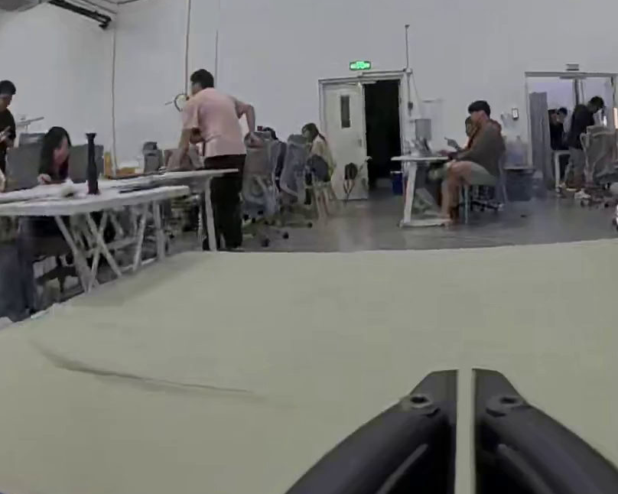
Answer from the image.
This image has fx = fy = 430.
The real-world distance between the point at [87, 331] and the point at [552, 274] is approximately 1100 mm.
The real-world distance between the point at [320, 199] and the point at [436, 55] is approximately 3088 mm.
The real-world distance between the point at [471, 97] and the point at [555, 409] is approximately 6917 mm.
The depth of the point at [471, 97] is 6428 mm.
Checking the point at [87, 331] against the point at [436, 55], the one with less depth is the point at [87, 331].
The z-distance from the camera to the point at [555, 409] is 464 mm.
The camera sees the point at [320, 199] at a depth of 6164 mm.
